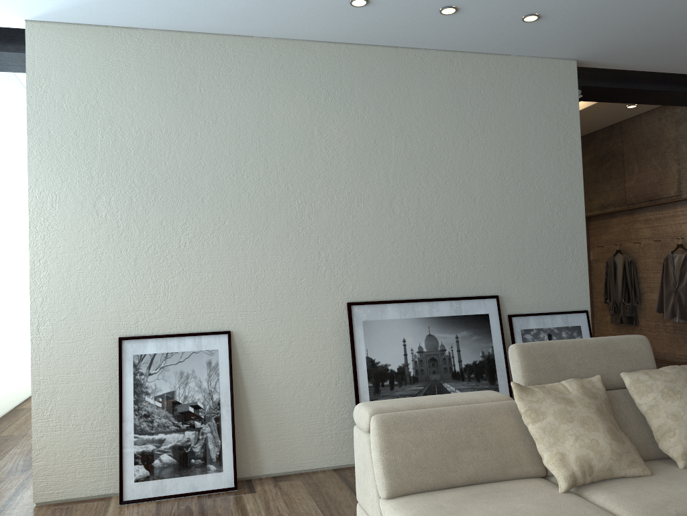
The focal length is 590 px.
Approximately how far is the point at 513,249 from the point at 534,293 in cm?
38

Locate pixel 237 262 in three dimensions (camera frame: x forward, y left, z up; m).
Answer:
(4.00, 0.71, -0.03)

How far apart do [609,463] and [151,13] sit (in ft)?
11.6

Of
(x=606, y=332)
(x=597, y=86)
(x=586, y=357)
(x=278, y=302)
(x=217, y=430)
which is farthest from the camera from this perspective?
(x=606, y=332)

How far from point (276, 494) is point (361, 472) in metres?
1.11

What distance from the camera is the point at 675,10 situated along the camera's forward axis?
3956 millimetres

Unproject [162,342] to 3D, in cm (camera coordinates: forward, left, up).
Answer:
(383, 117, -55)

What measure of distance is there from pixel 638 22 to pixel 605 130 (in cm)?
312

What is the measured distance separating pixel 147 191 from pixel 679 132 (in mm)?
5210

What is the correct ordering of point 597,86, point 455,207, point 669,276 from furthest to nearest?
1. point 669,276
2. point 597,86
3. point 455,207

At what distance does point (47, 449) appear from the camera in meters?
3.64

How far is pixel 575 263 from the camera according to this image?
4699 mm

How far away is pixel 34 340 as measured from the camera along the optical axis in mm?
3654

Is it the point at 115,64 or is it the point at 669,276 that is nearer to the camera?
the point at 115,64

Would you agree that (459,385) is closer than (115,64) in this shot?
No

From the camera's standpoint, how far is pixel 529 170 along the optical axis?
15.2ft

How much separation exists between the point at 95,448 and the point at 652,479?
3106 mm

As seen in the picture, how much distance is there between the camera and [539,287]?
460cm

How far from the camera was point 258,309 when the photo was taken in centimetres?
402

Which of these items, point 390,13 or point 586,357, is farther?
point 390,13

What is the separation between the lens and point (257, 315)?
402 cm

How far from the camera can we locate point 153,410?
3.72m

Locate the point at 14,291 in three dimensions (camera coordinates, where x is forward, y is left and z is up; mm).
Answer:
(7286, 4030, -407)
